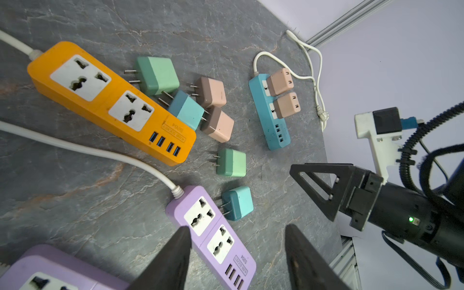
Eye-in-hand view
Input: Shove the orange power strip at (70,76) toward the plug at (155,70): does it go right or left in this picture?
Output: right
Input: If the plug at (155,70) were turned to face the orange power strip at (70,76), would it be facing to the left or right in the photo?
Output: left
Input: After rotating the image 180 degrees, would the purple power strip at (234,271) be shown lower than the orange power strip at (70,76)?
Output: no
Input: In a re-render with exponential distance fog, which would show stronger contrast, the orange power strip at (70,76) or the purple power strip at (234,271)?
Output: the orange power strip
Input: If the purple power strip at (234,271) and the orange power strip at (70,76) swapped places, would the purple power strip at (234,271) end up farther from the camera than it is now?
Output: no
